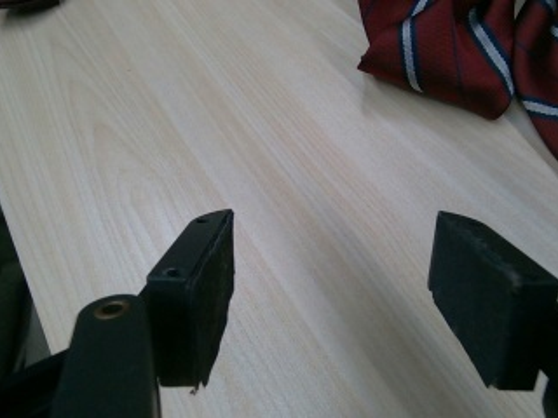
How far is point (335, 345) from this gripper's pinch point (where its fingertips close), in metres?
0.062

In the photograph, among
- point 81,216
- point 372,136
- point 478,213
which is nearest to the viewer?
point 478,213

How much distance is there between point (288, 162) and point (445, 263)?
101 mm

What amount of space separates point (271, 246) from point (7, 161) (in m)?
0.175

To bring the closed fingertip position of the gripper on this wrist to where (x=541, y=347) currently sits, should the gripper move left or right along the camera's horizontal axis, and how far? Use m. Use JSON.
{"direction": "right", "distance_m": 0.034}

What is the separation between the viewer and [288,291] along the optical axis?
6.36 inches

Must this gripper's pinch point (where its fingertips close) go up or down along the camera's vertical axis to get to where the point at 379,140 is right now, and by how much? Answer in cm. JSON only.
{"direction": "up", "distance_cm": 3.8}

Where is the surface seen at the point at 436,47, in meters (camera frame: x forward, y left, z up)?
(0.150, -0.064, 0.065)

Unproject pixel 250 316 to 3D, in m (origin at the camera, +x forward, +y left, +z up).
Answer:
(0.163, 0.012, -0.046)

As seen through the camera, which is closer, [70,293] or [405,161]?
[405,161]

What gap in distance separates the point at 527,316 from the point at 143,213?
0.171m

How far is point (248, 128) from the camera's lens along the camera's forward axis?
0.632 ft

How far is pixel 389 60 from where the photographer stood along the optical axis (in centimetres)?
15.9

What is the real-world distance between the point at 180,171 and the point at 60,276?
0.263 feet

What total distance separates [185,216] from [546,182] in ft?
0.521

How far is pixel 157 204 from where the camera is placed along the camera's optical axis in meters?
0.193

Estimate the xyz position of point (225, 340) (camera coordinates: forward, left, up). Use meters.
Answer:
(0.162, 0.022, -0.056)

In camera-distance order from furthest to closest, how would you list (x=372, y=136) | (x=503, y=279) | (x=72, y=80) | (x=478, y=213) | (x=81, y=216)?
(x=72, y=80), (x=81, y=216), (x=372, y=136), (x=478, y=213), (x=503, y=279)

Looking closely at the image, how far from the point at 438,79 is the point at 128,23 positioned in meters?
0.194

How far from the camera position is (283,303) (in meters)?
0.161

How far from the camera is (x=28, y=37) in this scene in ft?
0.867

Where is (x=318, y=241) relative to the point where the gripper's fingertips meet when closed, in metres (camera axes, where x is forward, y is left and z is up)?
(0.053, -0.003, -0.008)

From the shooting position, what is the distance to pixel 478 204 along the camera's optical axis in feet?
0.497

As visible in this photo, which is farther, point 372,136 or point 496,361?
point 372,136

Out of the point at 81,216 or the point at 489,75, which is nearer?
the point at 489,75

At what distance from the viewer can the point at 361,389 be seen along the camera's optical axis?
142 millimetres

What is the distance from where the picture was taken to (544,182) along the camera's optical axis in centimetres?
14.7
